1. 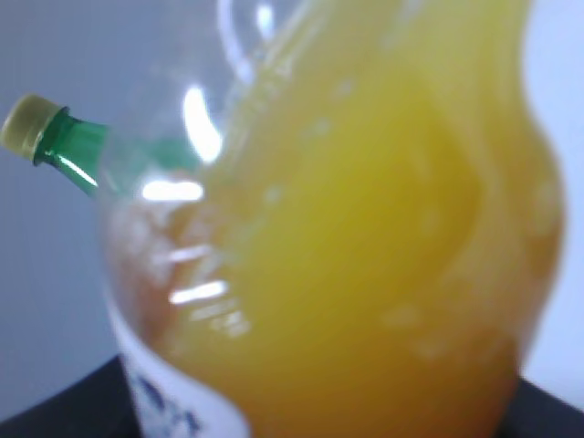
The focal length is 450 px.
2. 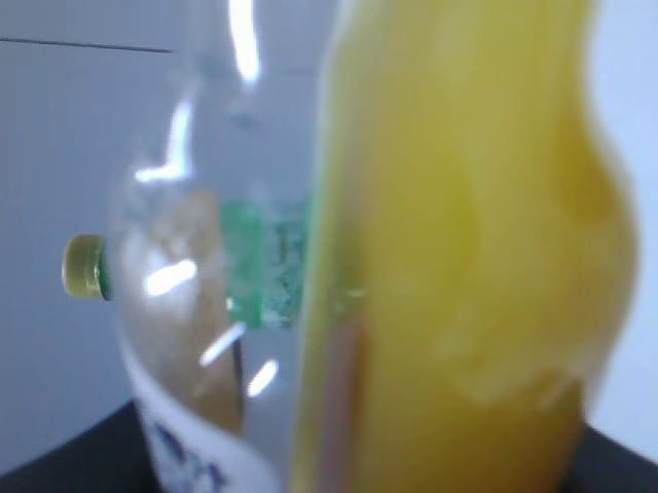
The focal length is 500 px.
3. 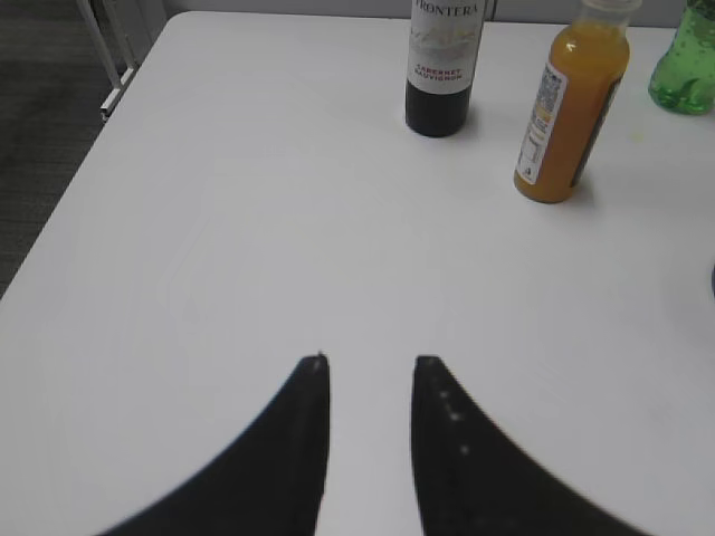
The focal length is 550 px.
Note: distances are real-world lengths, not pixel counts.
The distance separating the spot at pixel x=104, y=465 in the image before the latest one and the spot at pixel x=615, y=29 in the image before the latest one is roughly 245 millimetres.
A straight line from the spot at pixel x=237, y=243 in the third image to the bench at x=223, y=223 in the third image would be 28 millimetres long.
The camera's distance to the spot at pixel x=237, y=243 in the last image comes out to 454 millimetres.
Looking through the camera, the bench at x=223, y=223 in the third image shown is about 470 millimetres away.
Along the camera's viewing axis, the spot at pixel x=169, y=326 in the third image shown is 404 millimetres out.
